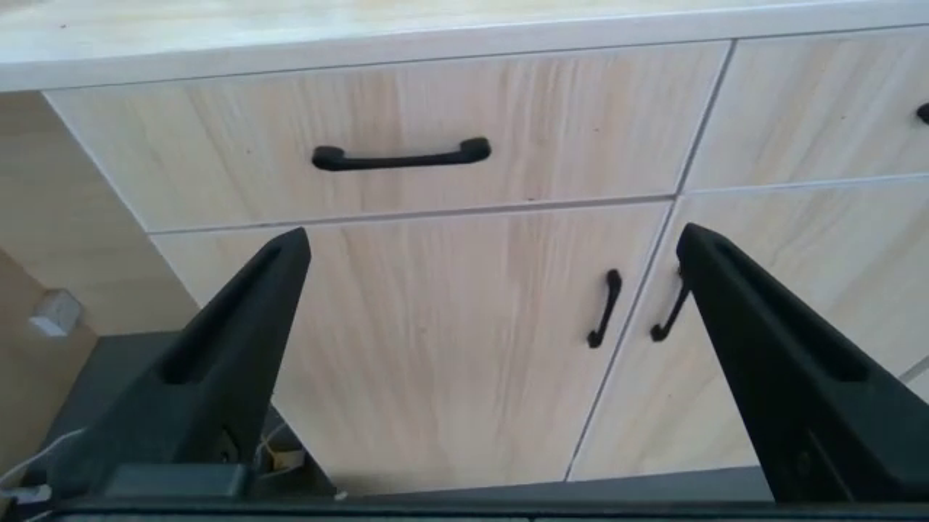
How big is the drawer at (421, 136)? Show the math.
Physical size: about 46.2 cm
Opposite edges: (98, 161), (700, 116)
Apparent size = sqrt((700 - 98)^2 + (161 - 116)^2) = 604 px
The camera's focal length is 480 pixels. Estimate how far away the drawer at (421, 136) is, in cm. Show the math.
Distance from the camera = focal length * physical size / apparent size = 480 * 46.2 / 604 = 36.7 cm
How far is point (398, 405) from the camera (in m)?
0.78
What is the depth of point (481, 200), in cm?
42.4
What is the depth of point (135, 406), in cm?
6.9
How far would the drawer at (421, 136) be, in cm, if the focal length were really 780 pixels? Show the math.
Distance from the camera = focal length * physical size / apparent size = 780 * 46.2 / 604 = 59.7 cm
